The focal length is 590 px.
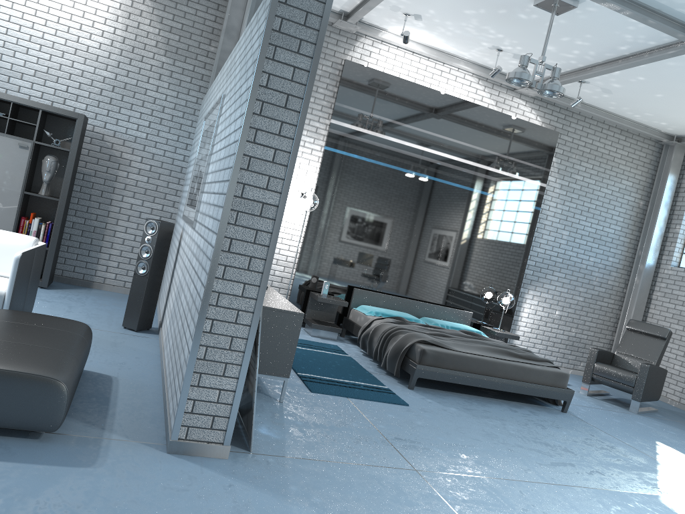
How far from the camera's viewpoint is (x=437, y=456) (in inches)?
157

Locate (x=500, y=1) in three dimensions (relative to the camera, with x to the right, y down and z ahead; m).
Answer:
(1.61, -2.61, 6.06)

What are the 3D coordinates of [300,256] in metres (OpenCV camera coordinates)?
(-0.55, 0.00, 7.68)

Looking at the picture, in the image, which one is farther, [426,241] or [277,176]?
[426,241]

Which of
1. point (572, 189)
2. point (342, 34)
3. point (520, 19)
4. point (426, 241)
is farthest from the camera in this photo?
point (572, 189)

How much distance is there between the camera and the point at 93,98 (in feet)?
22.5

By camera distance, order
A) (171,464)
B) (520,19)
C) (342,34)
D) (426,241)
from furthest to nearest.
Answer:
(426,241) > (342,34) > (520,19) > (171,464)

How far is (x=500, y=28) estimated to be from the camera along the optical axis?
6738 millimetres

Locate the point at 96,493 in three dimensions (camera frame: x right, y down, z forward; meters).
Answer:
(-1.04, 1.00, 2.51)

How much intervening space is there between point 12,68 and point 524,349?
262 inches

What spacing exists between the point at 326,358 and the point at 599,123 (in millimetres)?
5882

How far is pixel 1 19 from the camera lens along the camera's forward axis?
650 centimetres

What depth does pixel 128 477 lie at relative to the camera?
107 inches

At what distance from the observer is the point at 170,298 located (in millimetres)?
5231

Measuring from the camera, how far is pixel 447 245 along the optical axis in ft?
27.3

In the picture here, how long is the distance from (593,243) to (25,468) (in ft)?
28.3

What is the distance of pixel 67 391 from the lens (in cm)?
287

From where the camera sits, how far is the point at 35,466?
2.62 m

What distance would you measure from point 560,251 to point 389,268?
2.90 meters

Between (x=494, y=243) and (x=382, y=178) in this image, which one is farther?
(x=494, y=243)

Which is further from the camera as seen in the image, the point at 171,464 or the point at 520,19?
the point at 520,19

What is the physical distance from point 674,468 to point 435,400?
6.90ft

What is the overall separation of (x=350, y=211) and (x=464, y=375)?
9.34 feet
